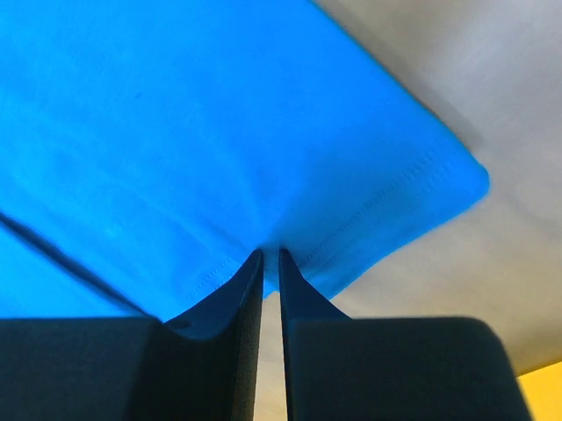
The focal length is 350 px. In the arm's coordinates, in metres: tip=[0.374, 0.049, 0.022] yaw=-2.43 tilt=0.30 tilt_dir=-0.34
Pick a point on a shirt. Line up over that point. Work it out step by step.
Shirt: pixel (193, 132)
Spot straight below the gripper: (271, 253)
Gap right in the image ≈ -0.027 m
Gap up in the image ≈ 0.053 m
Image right, in the arm's axes = (cos(yaw), sin(yaw)) = (cos(-2.43), sin(-2.43)) = (-0.757, -0.653)
Image up, in the arm's axes = (-sin(yaw), cos(yaw)) = (0.653, -0.757)
Move = gap right × image right + gap up × image up = -0.027 × (-0.757, -0.653) + 0.053 × (0.653, -0.757) = (0.055, -0.022) m
New position = tip + move = (0.374, 0.049) + (0.055, -0.022) = (0.429, 0.027) m
Distance to move = √(0.055² + (-0.022)²) = 0.059 m
Lined up to begin with (within 0.02 m)? 0.059 ≥ 0.02, so no
